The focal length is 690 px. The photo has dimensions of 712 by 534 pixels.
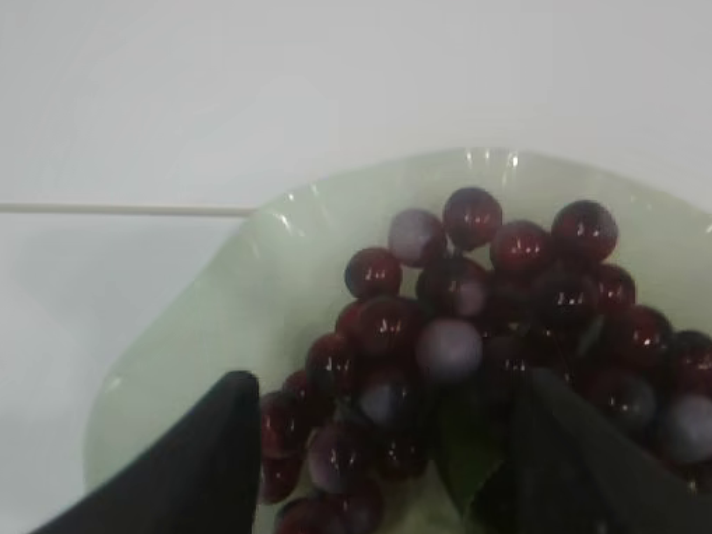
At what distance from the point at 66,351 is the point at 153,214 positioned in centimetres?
6.4

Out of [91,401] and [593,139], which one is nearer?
[91,401]

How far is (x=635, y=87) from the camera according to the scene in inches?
12.39

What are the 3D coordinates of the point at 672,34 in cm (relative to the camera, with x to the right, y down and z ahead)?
(15.5, -11.4, 33.2)

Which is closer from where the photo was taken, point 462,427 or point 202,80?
point 462,427

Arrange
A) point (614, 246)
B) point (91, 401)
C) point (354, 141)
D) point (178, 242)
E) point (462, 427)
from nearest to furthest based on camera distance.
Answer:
point (462, 427)
point (614, 246)
point (91, 401)
point (178, 242)
point (354, 141)

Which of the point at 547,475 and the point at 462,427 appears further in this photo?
the point at 462,427

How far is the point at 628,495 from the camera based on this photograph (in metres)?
0.080

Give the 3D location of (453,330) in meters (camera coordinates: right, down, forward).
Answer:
(0.026, 0.017, 0.182)

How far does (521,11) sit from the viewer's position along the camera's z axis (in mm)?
344

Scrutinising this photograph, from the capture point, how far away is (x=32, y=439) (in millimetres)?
242

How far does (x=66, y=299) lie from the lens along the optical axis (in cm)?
26.9

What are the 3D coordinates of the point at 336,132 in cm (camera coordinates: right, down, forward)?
(-0.9, -6.1, 30.7)

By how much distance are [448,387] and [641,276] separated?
0.088 metres

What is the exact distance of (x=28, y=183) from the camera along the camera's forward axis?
29.8cm

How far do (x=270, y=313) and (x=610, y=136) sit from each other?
17.8 centimetres

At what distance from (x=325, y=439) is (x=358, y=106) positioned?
177mm

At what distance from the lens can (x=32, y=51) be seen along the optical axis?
1.113ft

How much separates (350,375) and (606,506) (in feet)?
0.368

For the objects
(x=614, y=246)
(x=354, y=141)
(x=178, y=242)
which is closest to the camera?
(x=614, y=246)

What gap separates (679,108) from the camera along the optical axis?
12.11 inches

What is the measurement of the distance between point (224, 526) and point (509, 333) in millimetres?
108

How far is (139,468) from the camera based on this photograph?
8.7cm
